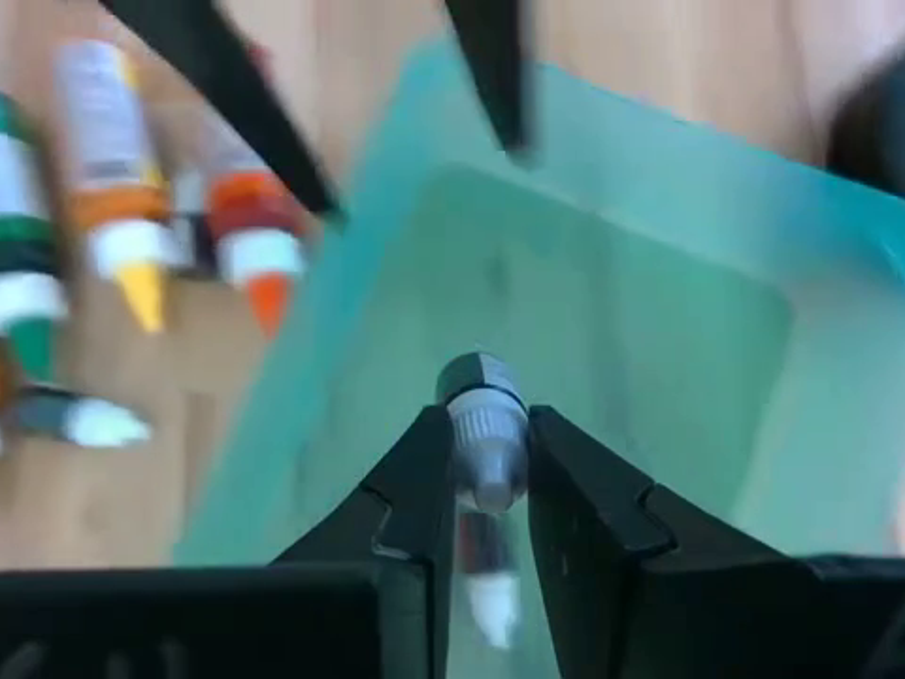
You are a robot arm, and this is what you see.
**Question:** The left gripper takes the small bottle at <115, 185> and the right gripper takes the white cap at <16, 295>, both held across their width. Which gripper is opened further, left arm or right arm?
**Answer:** Left arm

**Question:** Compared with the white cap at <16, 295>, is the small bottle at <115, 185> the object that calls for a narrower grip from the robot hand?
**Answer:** No

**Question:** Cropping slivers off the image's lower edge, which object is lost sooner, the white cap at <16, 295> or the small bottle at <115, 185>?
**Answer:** The white cap

